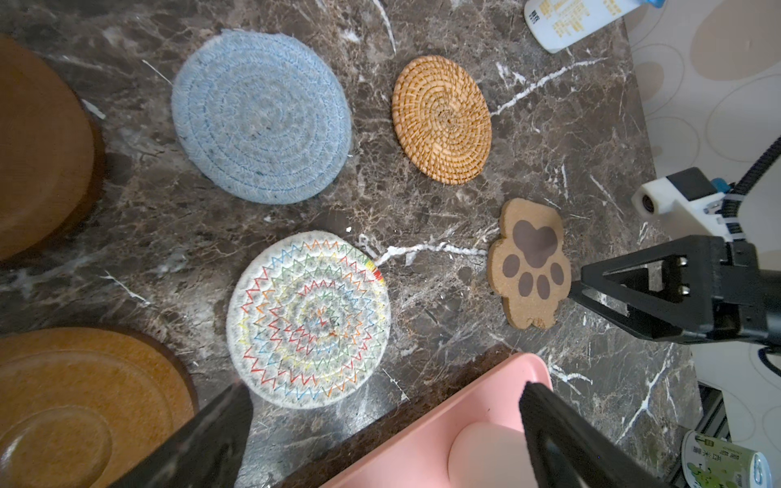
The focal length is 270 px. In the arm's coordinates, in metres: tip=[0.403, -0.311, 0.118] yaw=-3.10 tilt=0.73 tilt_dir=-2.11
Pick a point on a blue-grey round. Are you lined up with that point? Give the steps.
Blue-grey round: at (262, 114)
Going straight down, the gripper lands at: (322, 343)
Error right in the picture ≈ -0.043 m
Error up in the picture ≈ 0.136 m
Picture right, in the arm's axes = (cos(yaw), sin(yaw)) = (cos(-3.10), sin(-3.10)) = (-0.999, -0.042)
Picture up, in the arm's axes = (-sin(yaw), cos(yaw)) = (0.042, -0.999)
Move = error right * picture right + error up * picture up = -0.043 * (-0.999, -0.042) + 0.136 * (0.042, -0.999) = (0.049, -0.134) m
Goal = tip + move = (0.403, -0.311) + (0.049, -0.134) = (0.452, -0.445) m
Length of the move = sqrt(0.049^2 + (-0.134)^2) = 0.143 m
Lined up (within 0.02 m)? 0.143 >= 0.02, so no
